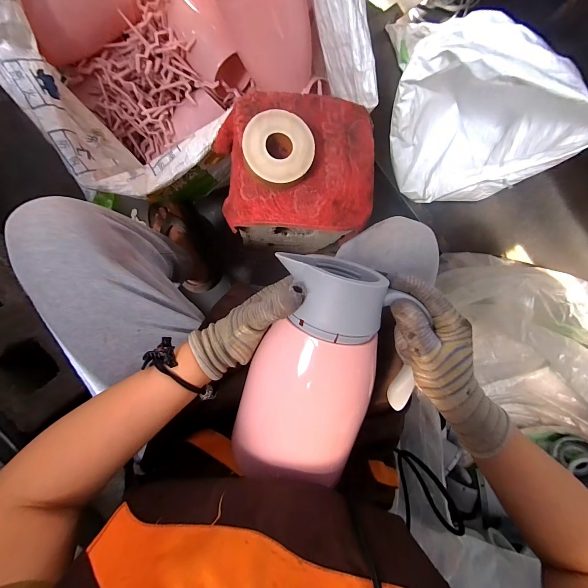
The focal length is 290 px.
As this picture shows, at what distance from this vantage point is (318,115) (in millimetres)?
436

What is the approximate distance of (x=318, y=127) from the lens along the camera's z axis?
436 mm

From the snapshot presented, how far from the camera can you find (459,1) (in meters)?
0.861

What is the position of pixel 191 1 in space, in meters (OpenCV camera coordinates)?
(-0.193, -0.553, 0.545)

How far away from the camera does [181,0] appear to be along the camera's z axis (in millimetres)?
533

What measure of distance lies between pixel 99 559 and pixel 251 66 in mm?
674

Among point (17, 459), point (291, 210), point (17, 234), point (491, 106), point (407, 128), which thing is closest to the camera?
point (17, 459)

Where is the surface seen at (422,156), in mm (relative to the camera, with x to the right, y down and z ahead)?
(323, -347, 726)

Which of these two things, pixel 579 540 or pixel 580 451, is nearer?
pixel 579 540

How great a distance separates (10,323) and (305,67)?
30.28 inches

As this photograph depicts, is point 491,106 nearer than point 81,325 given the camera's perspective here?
No

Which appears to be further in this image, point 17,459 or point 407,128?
point 407,128

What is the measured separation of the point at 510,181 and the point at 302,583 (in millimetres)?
805

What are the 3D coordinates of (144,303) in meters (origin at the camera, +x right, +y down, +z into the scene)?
(-0.183, 0.012, 0.353)

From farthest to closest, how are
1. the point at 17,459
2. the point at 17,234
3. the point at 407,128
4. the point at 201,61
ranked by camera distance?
1. the point at 407,128
2. the point at 201,61
3. the point at 17,234
4. the point at 17,459

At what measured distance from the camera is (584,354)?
0.491 m

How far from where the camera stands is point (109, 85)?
1.713 feet

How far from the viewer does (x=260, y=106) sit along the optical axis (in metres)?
0.424

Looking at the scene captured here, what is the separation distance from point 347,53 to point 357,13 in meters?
0.049

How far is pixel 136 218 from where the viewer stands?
78.0 centimetres

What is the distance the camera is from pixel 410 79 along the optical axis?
0.537 metres

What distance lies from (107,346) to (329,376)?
0.256 metres

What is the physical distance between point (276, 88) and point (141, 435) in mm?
604
